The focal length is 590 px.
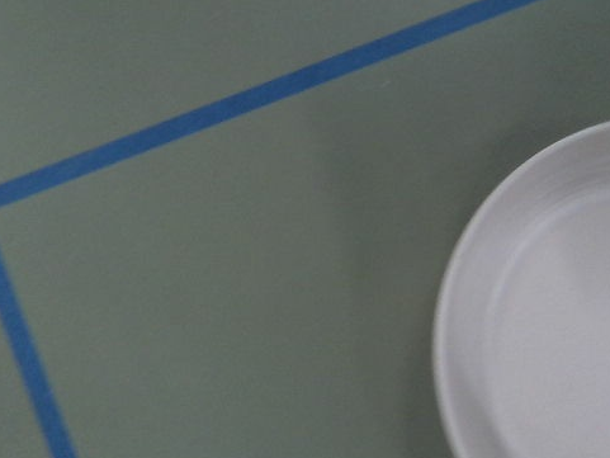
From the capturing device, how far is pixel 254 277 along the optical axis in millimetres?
273

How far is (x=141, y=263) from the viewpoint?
0.906 feet

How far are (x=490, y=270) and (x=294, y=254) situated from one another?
88 millimetres

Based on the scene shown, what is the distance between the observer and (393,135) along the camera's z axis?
0.910 ft

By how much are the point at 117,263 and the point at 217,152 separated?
2.75 inches

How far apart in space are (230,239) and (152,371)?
0.070 metres

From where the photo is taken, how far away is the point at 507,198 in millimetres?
248

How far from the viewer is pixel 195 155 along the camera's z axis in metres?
0.280

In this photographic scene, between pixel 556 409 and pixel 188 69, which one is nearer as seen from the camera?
pixel 556 409

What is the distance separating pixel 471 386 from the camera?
25.6 cm

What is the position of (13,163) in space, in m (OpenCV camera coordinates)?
(-0.139, -0.031, 0.282)

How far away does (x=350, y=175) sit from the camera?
0.276 meters

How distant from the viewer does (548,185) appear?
9.95 inches

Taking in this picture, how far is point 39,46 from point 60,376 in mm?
158

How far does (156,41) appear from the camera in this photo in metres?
0.285

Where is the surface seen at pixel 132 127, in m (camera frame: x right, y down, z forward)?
(-0.082, -0.049, 0.282)

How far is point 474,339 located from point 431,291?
2.8 centimetres

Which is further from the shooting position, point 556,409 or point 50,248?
point 50,248

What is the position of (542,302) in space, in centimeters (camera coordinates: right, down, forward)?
(10.6, 3.3, 26.1)

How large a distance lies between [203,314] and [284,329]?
3.8cm
